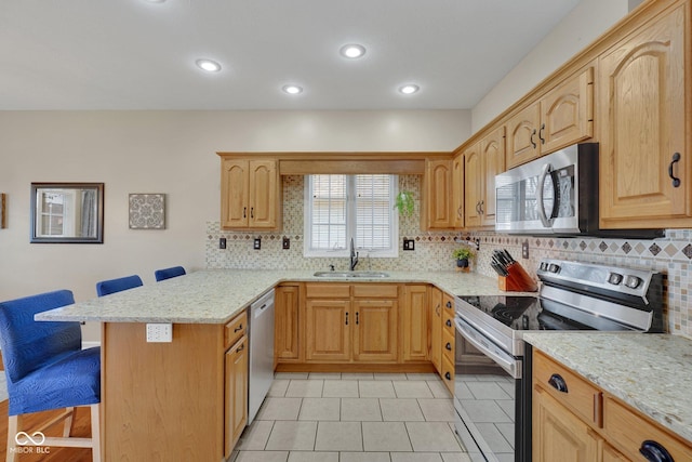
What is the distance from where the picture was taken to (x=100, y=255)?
11.9ft

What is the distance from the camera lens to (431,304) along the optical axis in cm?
295

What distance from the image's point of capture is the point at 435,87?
304cm

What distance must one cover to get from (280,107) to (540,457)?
3.53 meters

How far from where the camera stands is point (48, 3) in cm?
196

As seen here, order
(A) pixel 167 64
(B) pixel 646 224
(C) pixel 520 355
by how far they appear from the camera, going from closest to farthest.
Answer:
(B) pixel 646 224 → (C) pixel 520 355 → (A) pixel 167 64

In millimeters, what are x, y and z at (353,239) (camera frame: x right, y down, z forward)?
(78, 96, 3564)

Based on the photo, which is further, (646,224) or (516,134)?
(516,134)

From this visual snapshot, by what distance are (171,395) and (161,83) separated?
8.94 feet

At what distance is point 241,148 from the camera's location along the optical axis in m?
3.63

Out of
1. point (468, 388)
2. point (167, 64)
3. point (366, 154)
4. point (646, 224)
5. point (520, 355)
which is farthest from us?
point (366, 154)

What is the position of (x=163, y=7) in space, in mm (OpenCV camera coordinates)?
(-1121, -1377, 1970)

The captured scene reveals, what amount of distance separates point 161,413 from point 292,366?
152 cm

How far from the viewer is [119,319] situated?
62.0 inches

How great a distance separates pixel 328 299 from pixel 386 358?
0.78 metres

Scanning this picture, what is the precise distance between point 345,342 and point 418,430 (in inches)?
39.6

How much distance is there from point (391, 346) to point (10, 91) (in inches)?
178

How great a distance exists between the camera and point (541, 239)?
2.36 meters

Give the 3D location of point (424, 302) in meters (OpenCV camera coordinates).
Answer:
(0.73, 0.67, 2.99)

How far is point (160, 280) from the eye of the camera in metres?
2.90

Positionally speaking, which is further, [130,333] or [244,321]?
[244,321]

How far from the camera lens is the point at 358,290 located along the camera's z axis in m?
2.99

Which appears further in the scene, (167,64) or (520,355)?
(167,64)
